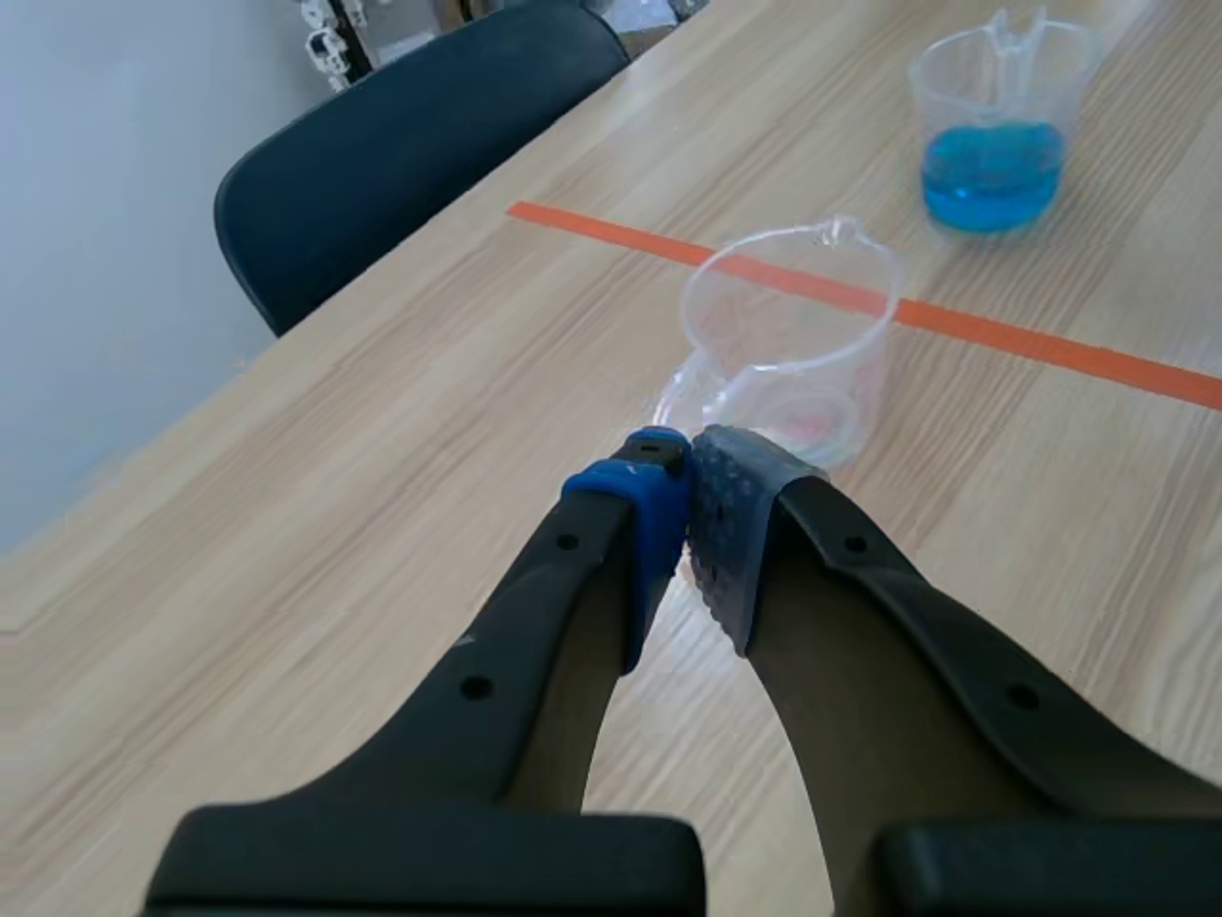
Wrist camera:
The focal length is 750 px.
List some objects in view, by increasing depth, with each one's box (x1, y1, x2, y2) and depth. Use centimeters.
1. orange tape strip: [508, 201, 1222, 411], 37.9 cm
2. cup with blue liquid: [909, 8, 1100, 233], 38.6 cm
3. dark chair: [214, 2, 628, 334], 62.9 cm

